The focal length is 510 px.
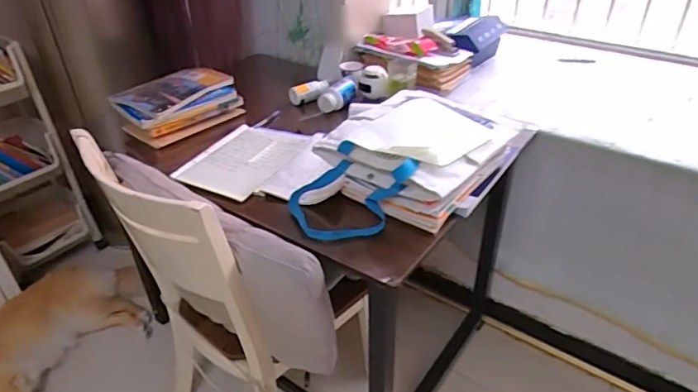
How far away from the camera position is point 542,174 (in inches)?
47.96

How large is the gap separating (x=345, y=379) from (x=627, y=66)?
1.168 metres

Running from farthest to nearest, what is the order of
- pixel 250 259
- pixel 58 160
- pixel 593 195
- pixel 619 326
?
pixel 58 160, pixel 619 326, pixel 593 195, pixel 250 259

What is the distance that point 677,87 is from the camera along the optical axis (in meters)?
1.279

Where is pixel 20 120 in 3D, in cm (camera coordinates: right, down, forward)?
(-114.9, -26.5, 177.2)

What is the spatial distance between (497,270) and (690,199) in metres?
0.525

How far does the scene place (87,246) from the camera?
2.035 m

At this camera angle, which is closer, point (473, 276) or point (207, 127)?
point (207, 127)

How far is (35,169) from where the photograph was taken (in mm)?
1777

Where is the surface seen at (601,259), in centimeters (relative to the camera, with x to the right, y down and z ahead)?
(63.9, 16.0, 127.5)

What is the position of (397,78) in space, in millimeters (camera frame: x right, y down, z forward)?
(117, -285, 1223)

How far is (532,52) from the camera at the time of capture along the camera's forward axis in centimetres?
143.3

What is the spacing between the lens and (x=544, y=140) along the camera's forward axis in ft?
3.739

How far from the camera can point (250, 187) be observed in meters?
1.039

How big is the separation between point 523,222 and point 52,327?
1472 millimetres

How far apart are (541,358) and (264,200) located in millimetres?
936

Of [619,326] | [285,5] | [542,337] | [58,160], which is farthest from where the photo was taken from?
[58,160]

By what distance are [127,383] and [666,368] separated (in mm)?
1485

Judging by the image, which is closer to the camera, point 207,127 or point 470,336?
point 207,127

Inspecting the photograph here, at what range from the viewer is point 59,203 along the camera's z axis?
193.4 cm

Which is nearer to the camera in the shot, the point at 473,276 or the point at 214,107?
the point at 214,107

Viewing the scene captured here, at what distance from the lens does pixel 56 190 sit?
1.897 meters

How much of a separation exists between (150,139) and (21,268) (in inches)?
40.28
